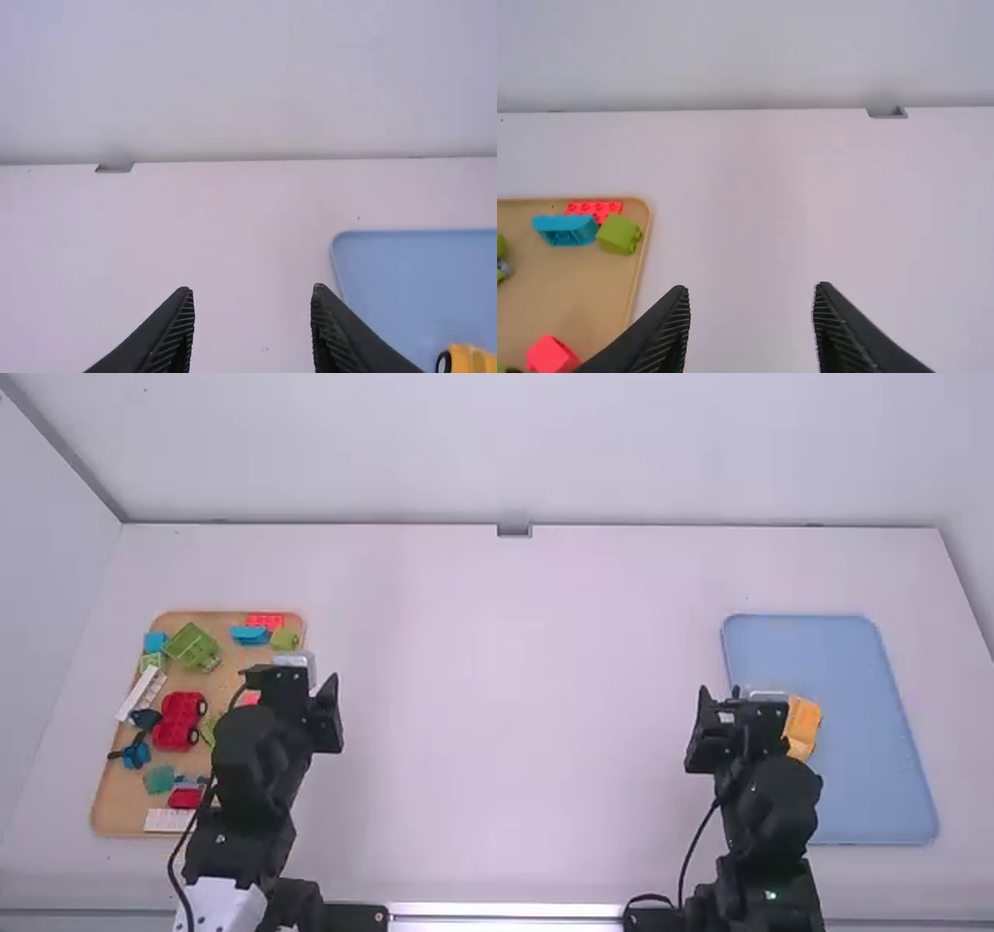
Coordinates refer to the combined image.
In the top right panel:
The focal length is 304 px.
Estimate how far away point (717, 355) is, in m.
0.27
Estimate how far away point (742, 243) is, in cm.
34.3
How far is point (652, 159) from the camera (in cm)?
43.3
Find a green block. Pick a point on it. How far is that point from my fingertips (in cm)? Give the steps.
Where the fingertips would meet: pixel (753, 299), depth ≈ 9.5 cm
Green block: pixel (618, 234), depth ≈ 31.7 cm
Ahead = object depth − fingertip depth = 31.7 − 9.5 = 22.2 cm
Right of the fingertips ≈ -14.1 cm
Down from the fingertips ≈ 1.3 cm
Total distance = √(ahead² + right² + down²) = √(22.2² + (-14.1)² + 1.3²) = 26.3 cm
